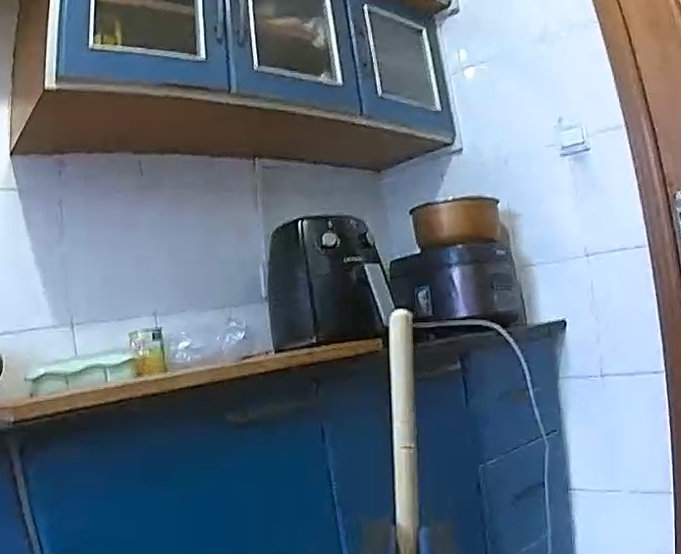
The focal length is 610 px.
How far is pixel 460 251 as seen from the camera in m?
1.387

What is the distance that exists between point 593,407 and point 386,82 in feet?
3.172

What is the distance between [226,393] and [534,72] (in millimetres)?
1174

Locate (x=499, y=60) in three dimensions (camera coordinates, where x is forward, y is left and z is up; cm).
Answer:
(154.9, -41.9, 61.0)

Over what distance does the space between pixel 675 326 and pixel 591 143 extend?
0.488m

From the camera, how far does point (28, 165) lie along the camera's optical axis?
115.9cm

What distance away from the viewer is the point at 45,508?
61.2cm

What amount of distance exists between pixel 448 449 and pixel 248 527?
1.529 feet

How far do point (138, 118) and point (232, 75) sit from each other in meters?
0.204

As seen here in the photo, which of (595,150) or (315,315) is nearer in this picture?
(315,315)

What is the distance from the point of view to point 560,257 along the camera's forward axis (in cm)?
144.0

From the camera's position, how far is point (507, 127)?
1.543 metres

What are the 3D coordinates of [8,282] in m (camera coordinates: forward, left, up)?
(1.088, 0.671, 0.016)

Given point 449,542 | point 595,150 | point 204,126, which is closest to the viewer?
point 449,542

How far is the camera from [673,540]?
1.194 m

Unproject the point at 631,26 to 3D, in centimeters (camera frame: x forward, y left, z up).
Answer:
(126.6, -68.0, 64.7)

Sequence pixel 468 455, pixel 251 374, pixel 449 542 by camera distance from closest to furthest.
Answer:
pixel 449 542
pixel 251 374
pixel 468 455

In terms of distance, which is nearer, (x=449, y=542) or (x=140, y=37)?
(x=449, y=542)

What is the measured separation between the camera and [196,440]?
765 millimetres

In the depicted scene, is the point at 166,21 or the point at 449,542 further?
the point at 166,21

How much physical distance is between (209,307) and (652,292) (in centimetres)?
103.0

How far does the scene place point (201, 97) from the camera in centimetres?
112.0

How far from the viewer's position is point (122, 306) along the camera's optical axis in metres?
1.244
